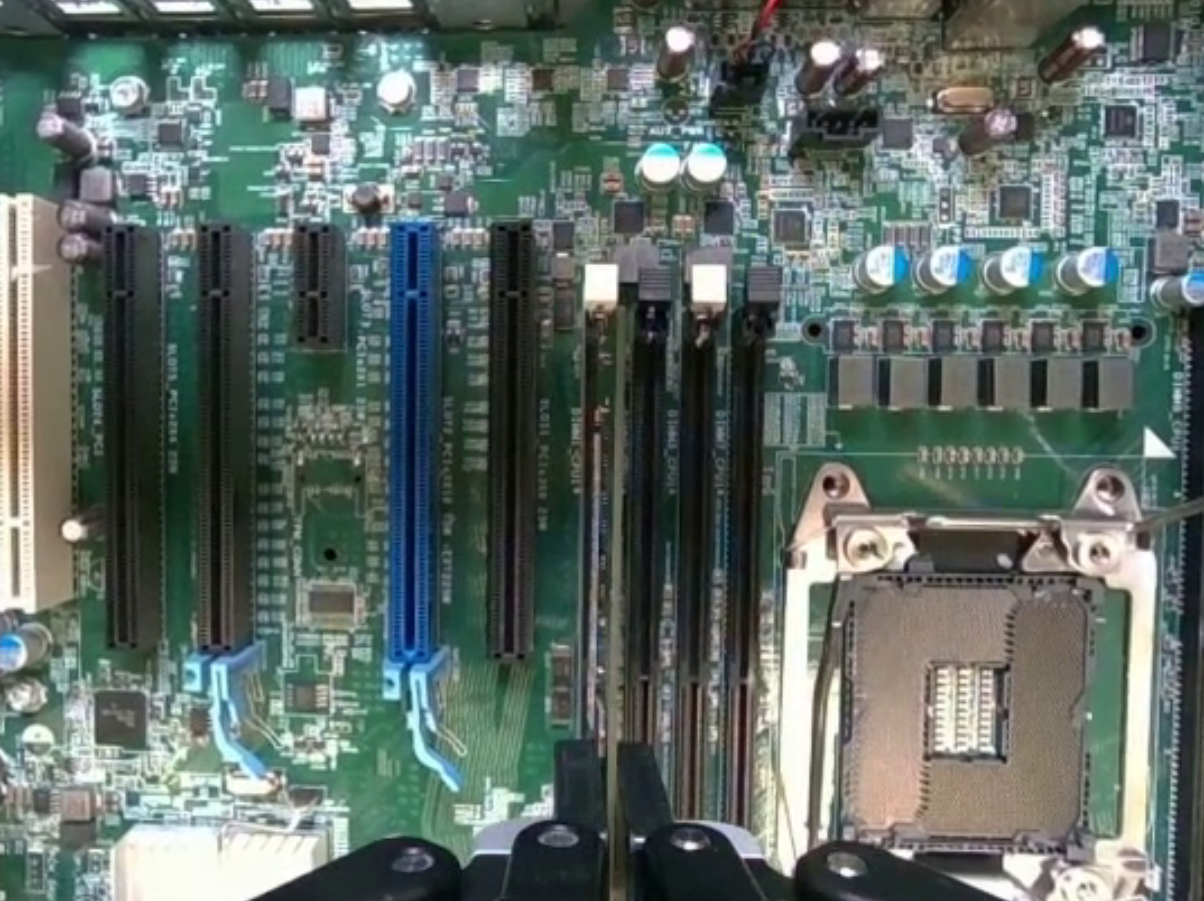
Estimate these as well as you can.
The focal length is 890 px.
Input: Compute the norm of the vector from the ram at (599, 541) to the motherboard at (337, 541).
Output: Roughly 5.7 centimeters.
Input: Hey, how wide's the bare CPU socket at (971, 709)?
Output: Roughly 4.9 centimeters.
